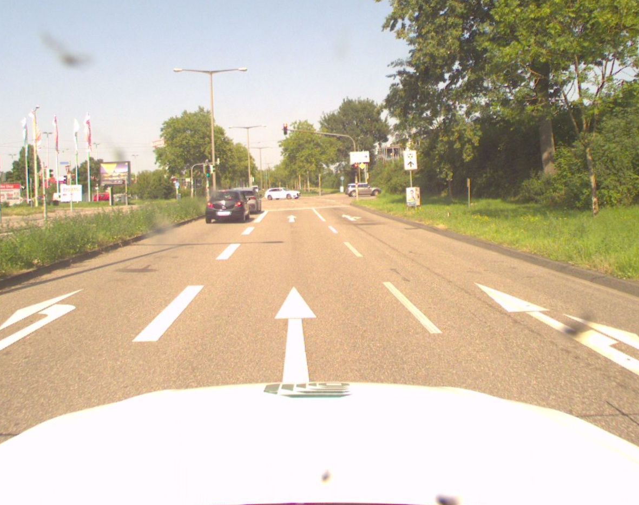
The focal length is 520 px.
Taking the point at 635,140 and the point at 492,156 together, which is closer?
the point at 635,140

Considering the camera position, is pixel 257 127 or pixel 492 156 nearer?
pixel 492 156

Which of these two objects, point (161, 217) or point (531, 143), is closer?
point (161, 217)

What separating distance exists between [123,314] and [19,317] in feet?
4.25

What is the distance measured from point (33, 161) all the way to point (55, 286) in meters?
62.0

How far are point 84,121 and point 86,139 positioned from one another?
228 centimetres

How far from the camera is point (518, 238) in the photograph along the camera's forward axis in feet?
39.3

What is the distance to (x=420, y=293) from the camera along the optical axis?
25.0 ft

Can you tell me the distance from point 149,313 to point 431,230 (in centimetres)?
1217

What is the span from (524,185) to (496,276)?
1857 cm

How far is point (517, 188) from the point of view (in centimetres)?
2900

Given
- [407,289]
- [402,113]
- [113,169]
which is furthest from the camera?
[113,169]

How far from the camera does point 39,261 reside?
9.69 meters

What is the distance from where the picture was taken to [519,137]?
29.1 metres

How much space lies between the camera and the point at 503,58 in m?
13.9

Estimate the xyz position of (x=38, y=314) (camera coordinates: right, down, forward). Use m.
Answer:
(-3.54, 0.75, 6.59)

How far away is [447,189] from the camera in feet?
115

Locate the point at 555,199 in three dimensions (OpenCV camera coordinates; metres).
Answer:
(9.83, -2.24, 22.29)

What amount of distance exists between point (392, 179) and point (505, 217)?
28.4 metres

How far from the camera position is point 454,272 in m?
9.36

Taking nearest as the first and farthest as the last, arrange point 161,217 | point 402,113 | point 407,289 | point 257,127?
point 407,289, point 161,217, point 402,113, point 257,127

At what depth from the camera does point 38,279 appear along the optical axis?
30.2ft

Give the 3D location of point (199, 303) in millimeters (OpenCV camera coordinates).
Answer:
(-1619, 658, 7099)
